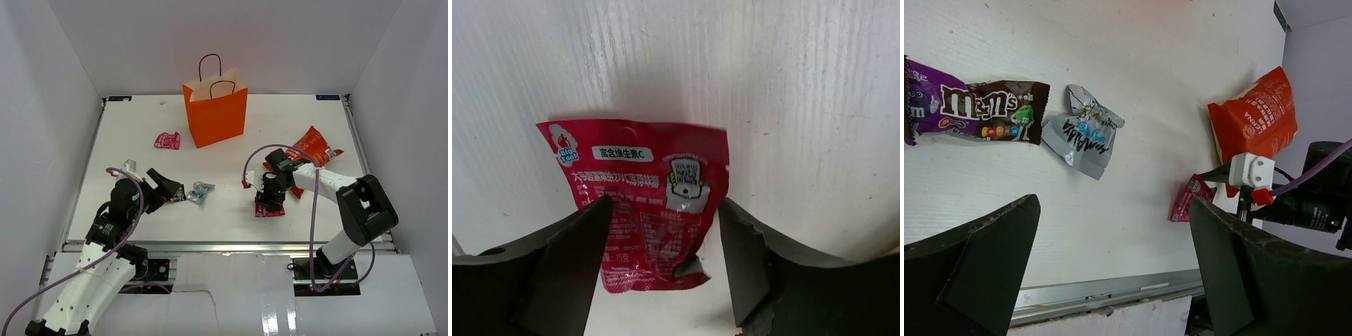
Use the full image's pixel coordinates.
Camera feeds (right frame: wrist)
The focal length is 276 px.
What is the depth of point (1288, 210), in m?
0.370
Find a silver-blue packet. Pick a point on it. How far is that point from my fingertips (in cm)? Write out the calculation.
Where the fingertips would meet: pixel (1112, 201), depth: about 14.9 cm
Silver-blue packet: pixel (1081, 133), depth: about 30.9 cm
Ahead = object depth - fingertip depth = 30.9 - 14.9 = 16.0 cm
Right of the fingertips: about -4.0 cm
Down from the fingertips: about -5.9 cm
Total distance = sqrt(ahead^2 + right^2 + down^2) = sqrt(16.0^2 + (-4.0)^2 + (-5.9)^2) = 17.5 cm
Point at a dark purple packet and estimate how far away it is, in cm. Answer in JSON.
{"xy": [970, 109], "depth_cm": 21.6}
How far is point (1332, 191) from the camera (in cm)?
34.0
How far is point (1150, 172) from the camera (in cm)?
41.7
